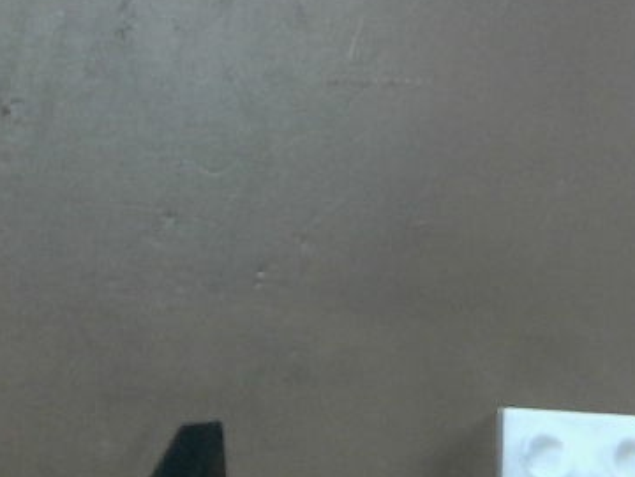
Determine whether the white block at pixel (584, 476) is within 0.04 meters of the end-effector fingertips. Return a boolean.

True

